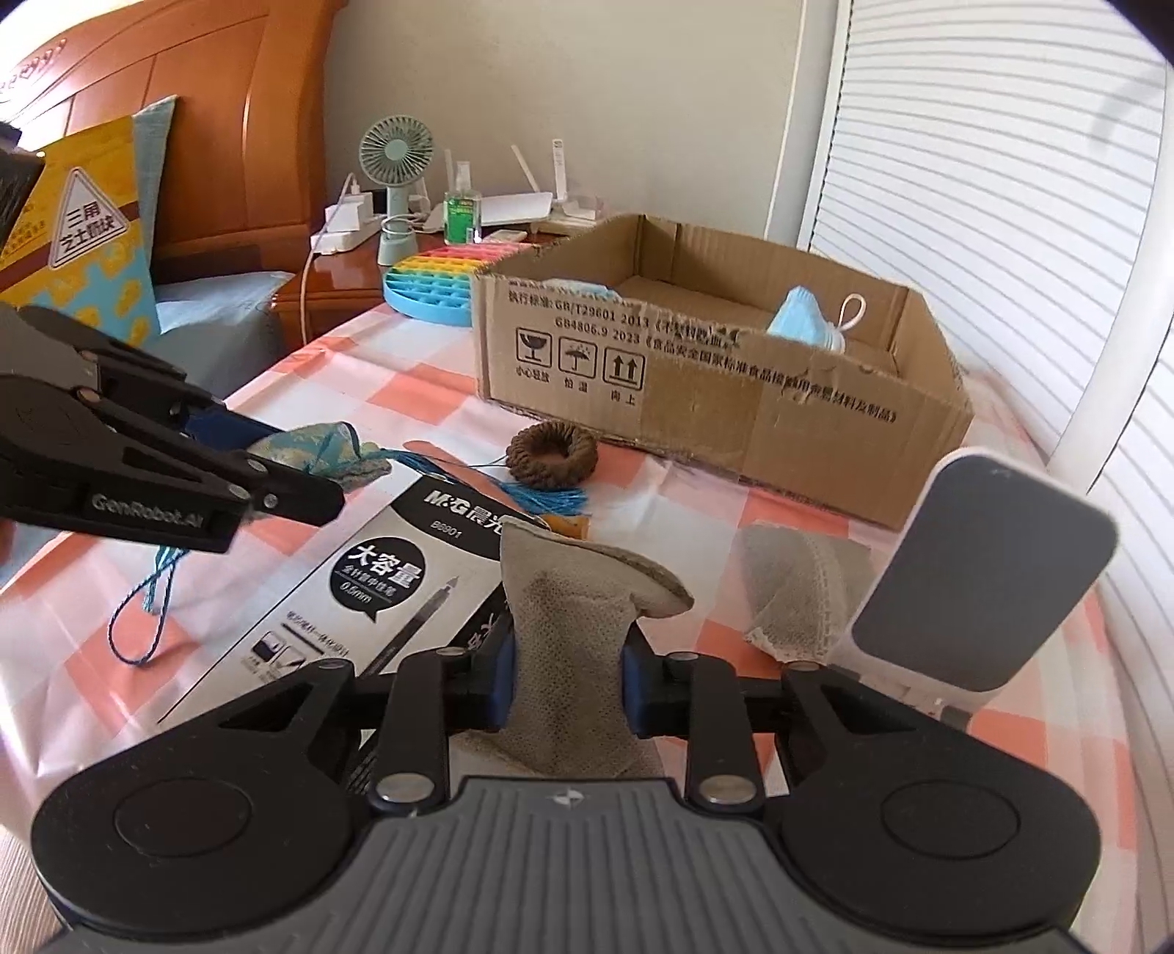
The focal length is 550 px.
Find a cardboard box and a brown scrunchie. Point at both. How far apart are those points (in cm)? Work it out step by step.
Cardboard box: at (674, 369), depth ~ 24.6 cm
Brown scrunchie: at (552, 455), depth ~ 26.6 cm
Offset in the image plane ~ 6.9 cm
Depth offset = 26.6 - 24.6 = 2.0 cm
Total distance = sqrt(offset in the image plane**2 + depth offset**2) = sqrt(6.9**2 + 2.0**2) = 7.2 cm
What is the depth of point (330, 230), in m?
0.710
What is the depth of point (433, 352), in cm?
36.2
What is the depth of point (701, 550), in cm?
23.5
